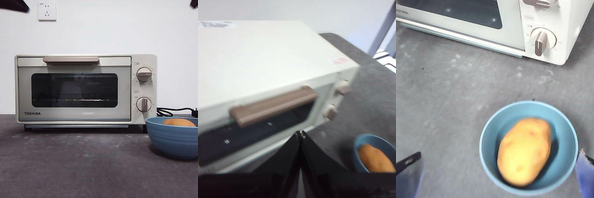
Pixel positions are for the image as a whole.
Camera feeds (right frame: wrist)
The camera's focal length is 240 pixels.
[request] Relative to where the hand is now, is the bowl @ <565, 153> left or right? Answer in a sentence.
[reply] For the bowl @ <565, 153>, it's right.
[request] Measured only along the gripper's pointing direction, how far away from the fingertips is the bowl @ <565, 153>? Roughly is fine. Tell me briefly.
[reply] The bowl @ <565, 153>: 16cm.
